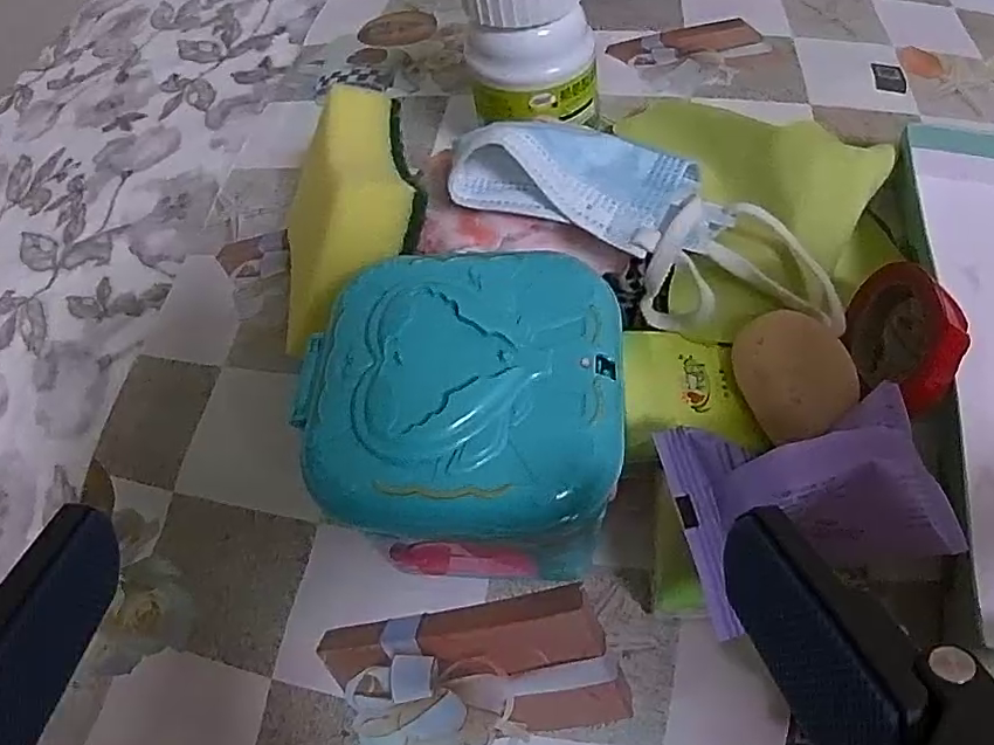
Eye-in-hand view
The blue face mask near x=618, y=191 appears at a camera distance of 22.1 cm.
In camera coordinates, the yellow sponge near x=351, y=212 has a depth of 22.2 cm.
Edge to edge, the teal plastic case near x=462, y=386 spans 8.6 cm.
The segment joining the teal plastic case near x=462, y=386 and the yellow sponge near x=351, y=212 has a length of 7.4 cm.
